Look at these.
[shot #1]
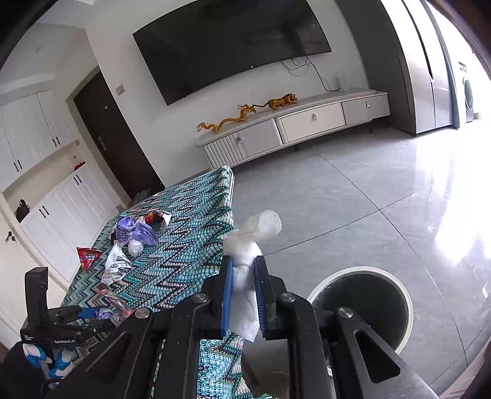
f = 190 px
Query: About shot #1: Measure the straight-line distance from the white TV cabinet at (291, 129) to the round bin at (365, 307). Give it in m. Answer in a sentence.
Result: In the real scene, the white TV cabinet at (291, 129) and the round bin at (365, 307) are separated by 1.33 m, point to point.
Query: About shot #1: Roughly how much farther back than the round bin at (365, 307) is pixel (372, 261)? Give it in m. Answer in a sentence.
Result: Along the optical axis, pixel (372, 261) lies beyond the round bin at (365, 307) by 0.22 m.
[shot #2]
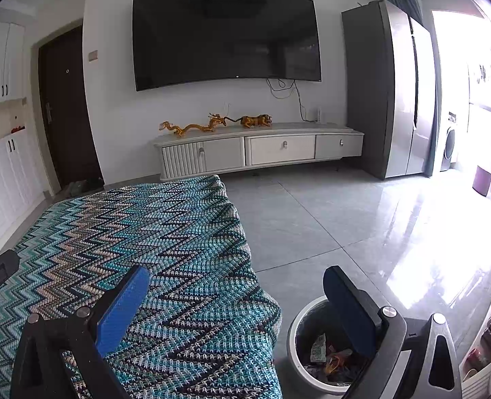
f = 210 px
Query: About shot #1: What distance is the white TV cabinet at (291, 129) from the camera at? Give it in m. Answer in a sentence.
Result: The depth of the white TV cabinet at (291, 129) is 1.34 m.
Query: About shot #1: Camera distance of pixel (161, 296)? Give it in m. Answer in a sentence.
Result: Relative to the camera, pixel (161, 296) sits at a depth of 0.24 m.
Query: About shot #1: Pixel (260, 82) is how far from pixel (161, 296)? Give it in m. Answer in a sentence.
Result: The direct distance between pixel (161, 296) and pixel (260, 82) works out to 1.69 m.
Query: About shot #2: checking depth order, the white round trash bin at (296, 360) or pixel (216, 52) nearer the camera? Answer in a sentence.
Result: Weighing the white round trash bin at (296, 360) against pixel (216, 52) for camera distance, the nearer is the white round trash bin at (296, 360).
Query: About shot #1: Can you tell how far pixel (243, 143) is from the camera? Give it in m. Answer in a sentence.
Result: Pixel (243, 143) is at a depth of 1.39 m.
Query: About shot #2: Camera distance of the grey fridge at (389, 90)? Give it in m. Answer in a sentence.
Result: The scene depth at the grey fridge at (389, 90) is 1.29 m.
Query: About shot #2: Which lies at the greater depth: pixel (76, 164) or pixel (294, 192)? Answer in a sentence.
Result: Of pixel (76, 164) and pixel (294, 192), the one with the larger depth is pixel (76, 164).
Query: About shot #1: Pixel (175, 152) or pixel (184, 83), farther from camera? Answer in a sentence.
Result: In terms of distance to the camera, between pixel (175, 152) and pixel (184, 83) the larger belongs to pixel (175, 152).
